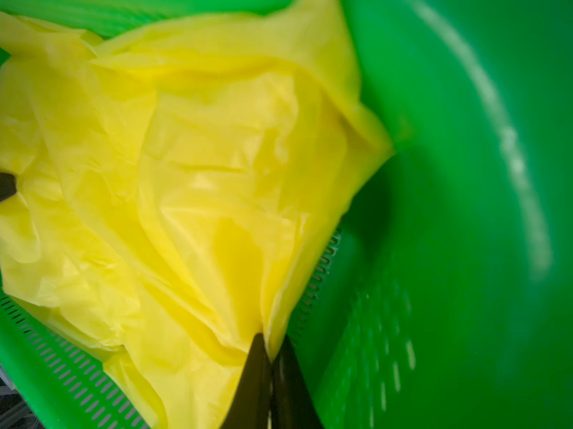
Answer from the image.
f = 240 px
The camera is separated from the spot at (87, 210) by 141 mm.
The camera sees the spot at (137, 229) at a depth of 128 mm.
Along the camera's viewing axis, the spot at (264, 315) is 99 mm out.
